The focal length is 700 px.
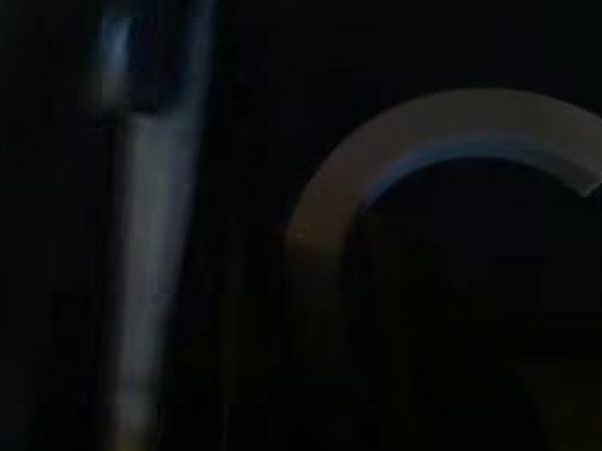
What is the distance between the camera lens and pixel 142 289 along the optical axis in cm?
72.4

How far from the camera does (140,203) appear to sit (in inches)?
26.65

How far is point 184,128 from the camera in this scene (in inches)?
25.20

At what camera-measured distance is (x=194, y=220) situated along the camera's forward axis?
691mm

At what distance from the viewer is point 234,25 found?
0.590 m

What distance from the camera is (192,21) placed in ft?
1.930
